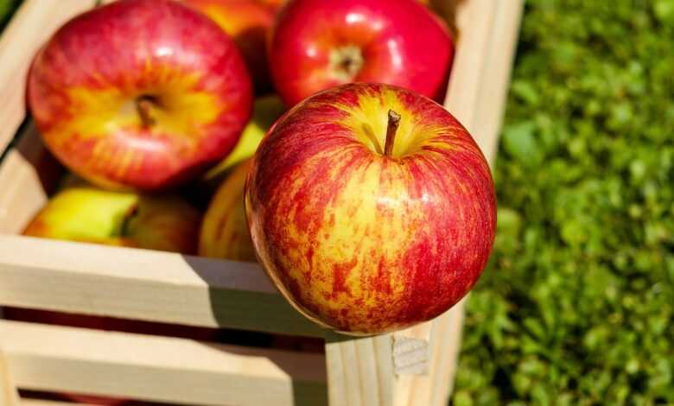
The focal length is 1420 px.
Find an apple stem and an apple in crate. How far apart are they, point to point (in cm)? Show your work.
Apple stem: pixel (391, 132), depth ≈ 43.3 cm
Apple in crate: pixel (370, 208), depth ≈ 42.2 cm
Difference across the image ≈ 2.4 cm
Depth difference = 43.3 − 42.2 = 1.1 cm
Straight-line distance = √(difference across the image² + depth difference²) = √(2.4² + 1.1²) = 2.6 cm
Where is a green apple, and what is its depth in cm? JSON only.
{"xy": [118, 220], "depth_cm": 57.3}
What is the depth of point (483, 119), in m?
0.578
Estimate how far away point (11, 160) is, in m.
0.580
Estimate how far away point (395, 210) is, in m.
0.423
